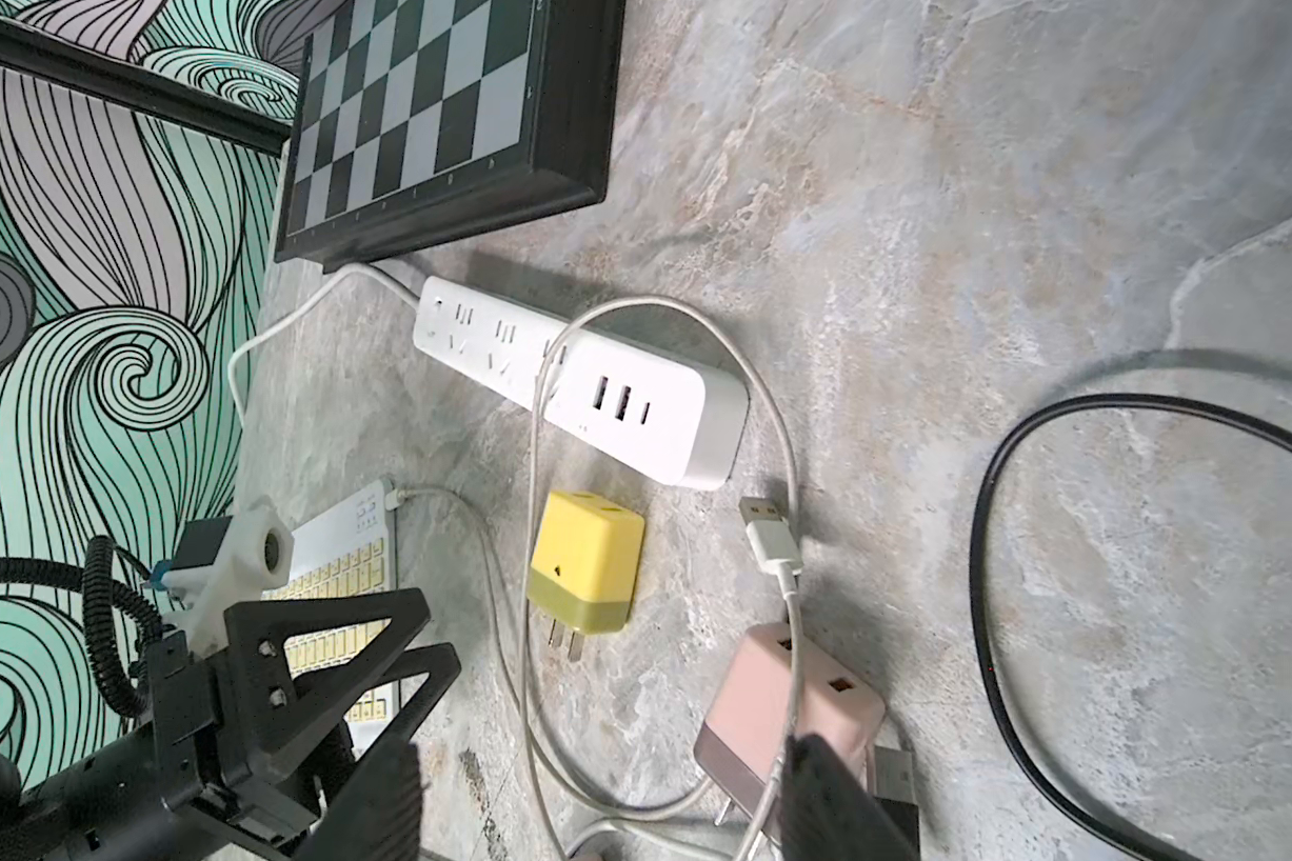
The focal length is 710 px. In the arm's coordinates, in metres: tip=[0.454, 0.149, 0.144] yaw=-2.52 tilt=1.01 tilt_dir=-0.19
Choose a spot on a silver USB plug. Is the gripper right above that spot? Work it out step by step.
Silver USB plug: at (770, 528)
Spot straight below the gripper: (986, 657)
Gap right in the image ≈ -0.050 m
Gap up in the image ≈ 0.030 m
Image right, in the arm's axes = (cos(yaw), sin(yaw)) = (cos(-2.52), sin(-2.52)) = (-0.813, -0.582)
Image up, in the arm's axes = (-sin(yaw), cos(yaw)) = (0.582, -0.813)
Move = gap right × image right + gap up × image up = -0.050 × (-0.813, -0.582) + 0.030 × (0.582, -0.813) = (0.058, 0.005) m
Target = tip + move = (0.454, 0.149) + (0.058, 0.005) = (0.512, 0.154) m
Distance to move = √(0.058² + 0.005²) = 0.058 m
Lined up (within 0.02 m)? 0.058 ≥ 0.02, so no
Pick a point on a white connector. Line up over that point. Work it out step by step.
White connector: at (395, 497)
Spot straight below the gripper: (986, 657)
Gap right in the image ≈ -0.341 m
Gap up in the image ≈ 0.048 m
Image right, in the arm's axes = (cos(yaw), sin(yaw)) = (cos(-2.52), sin(-2.52)) = (-0.813, -0.582)
Image up, in the arm's axes = (-sin(yaw), cos(yaw)) = (0.582, -0.813)
Move = gap right × image right + gap up × image up = -0.341 × (-0.813, -0.582) + 0.048 × (0.582, -0.813) = (0.305, 0.159) m
Target = tip + move = (0.454, 0.149) + (0.305, 0.159) = (0.759, 0.308) m
Distance to move = √(0.305² + 0.159²) = 0.344 m
Lined up already (within 0.02 m)? 0.344 ≥ 0.02, so no
